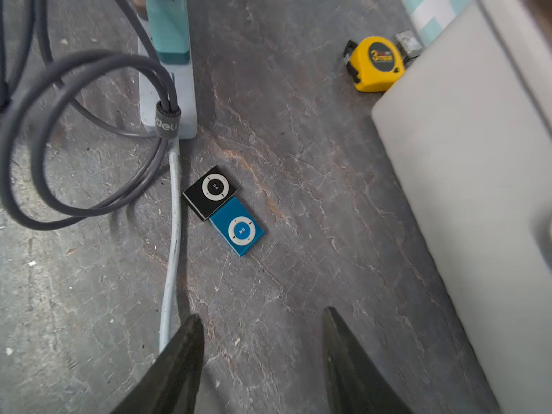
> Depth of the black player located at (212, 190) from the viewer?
193 millimetres.
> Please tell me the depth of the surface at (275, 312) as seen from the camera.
197 millimetres.
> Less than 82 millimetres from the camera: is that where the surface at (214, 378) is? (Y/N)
N.
